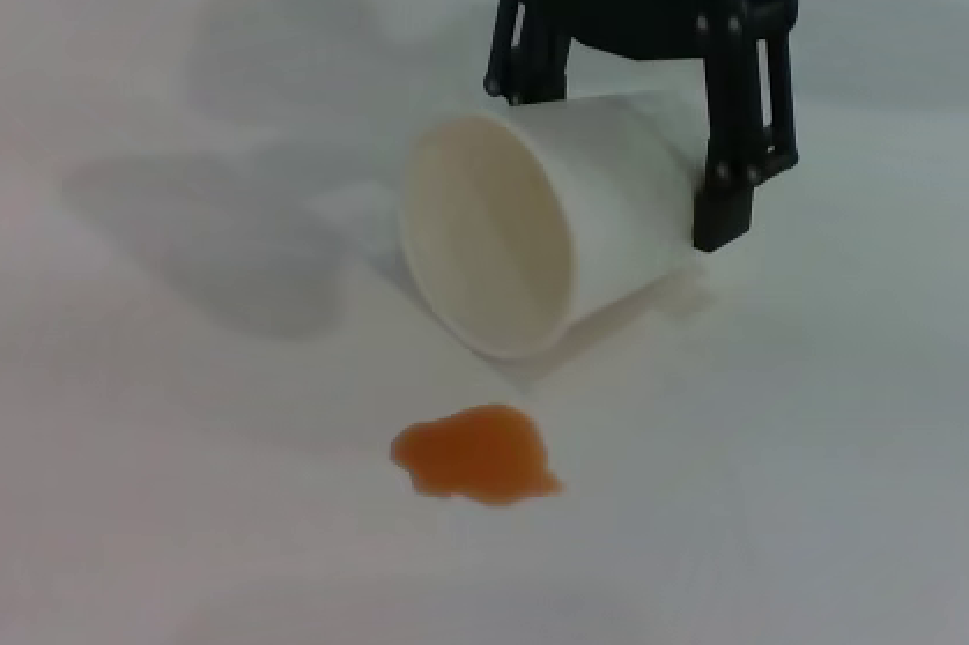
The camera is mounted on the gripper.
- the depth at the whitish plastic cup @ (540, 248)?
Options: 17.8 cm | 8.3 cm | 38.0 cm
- 38.0 cm
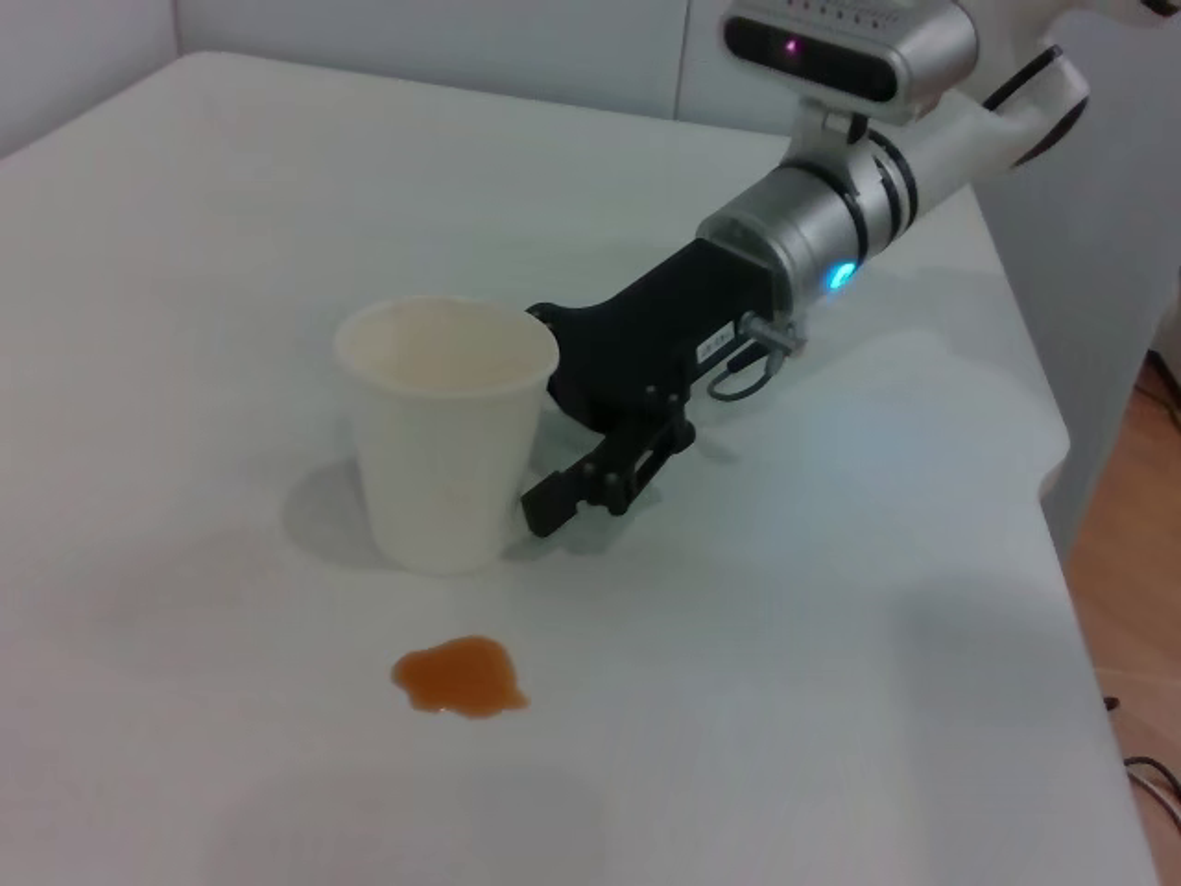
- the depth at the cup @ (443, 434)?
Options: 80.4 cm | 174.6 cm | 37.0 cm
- 37.0 cm
